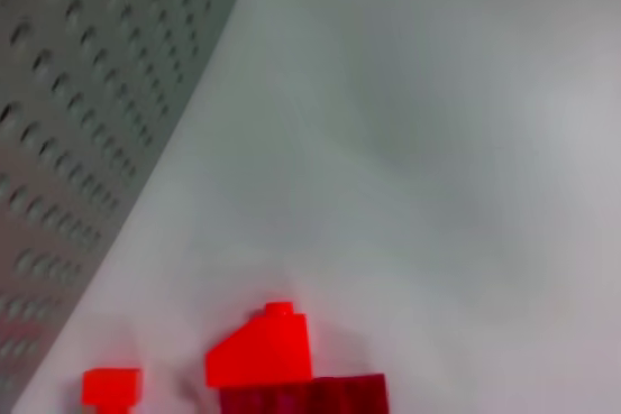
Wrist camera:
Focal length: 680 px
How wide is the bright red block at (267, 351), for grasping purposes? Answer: roughly 0.8 inches
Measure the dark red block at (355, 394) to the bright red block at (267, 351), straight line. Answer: It's about 1.1 inches.
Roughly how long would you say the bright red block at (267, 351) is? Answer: close to 1.1 inches
